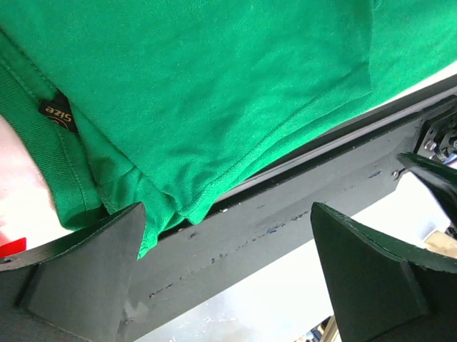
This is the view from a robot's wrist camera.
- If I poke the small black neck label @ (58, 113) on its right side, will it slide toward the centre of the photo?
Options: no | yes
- no
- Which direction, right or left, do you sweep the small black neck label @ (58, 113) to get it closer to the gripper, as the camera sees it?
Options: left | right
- right
